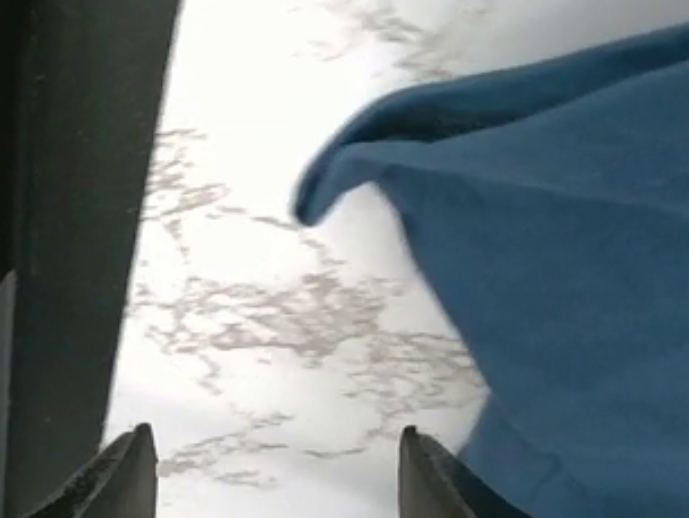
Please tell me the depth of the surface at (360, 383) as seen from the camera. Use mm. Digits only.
217
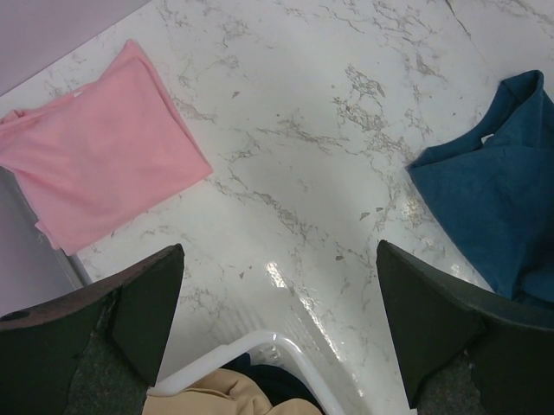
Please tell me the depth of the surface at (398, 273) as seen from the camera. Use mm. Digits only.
122
